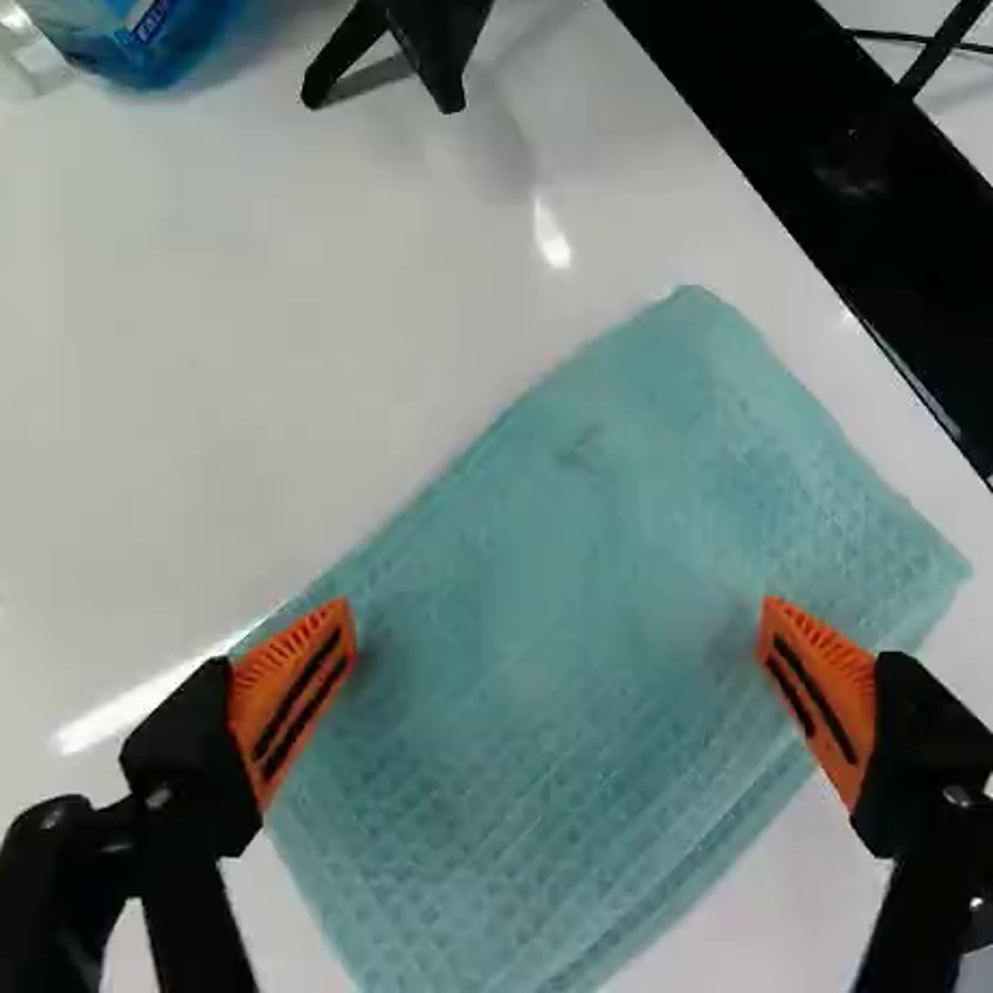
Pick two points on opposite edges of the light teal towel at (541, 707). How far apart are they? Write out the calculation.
Real size ≈ 25.1 cm
Opposite edges: (314, 907), (845, 442)
Size in pixels = √((845 − 314)² + (907 − 442)²) = 706 px
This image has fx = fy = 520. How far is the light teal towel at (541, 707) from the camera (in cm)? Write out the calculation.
Distance from the camera = focal length × real size ÷ size in pixels = 520 × 25.1 ÷ 706 = 18.5 cm
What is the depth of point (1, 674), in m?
0.194
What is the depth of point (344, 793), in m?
0.177
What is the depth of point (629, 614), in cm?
18.7
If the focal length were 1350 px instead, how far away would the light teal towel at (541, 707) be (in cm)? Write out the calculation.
Distance from the camera = focal length × real size ÷ size in pixels = 1350 × 25.1 ÷ 706 = 48.0 cm
